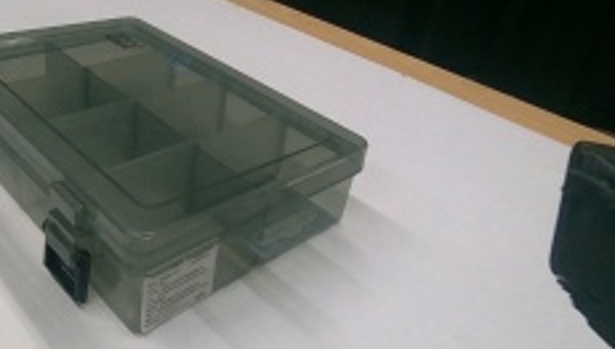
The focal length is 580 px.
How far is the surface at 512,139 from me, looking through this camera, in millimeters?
Seen from the camera, the surface at 512,139 lies at a depth of 421 millimeters.
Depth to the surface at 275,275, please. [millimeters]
The z-distance from the camera to the surface at 275,275 is 261 millimeters.
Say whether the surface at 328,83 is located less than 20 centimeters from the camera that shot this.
No.
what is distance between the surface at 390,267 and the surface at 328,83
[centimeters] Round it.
The distance separating the surface at 390,267 and the surface at 328,83 is roughly 20 centimeters.
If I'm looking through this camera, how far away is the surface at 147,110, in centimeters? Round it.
Looking through the camera, the surface at 147,110 is about 28 centimeters away.
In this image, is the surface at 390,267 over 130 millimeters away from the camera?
Yes.
